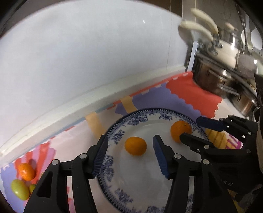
Depth to the blue-patterned plate at 164,112, please. No need to be exact. Reply in plain English.
=> About 21 cm from the camera.
Next, the distance between pixel 82,83 and pixel 149,42. No need to be exact. Reply in plain English.
=> ~18 cm
What is the depth value of the mat at 188,93? No need to be exact. Reply in plain English.
=> 28 cm or so.
how far away is pixel 149,42 from the camera in this shot
No need to be exact. Reply in plain English.
=> I'd estimate 20 cm.
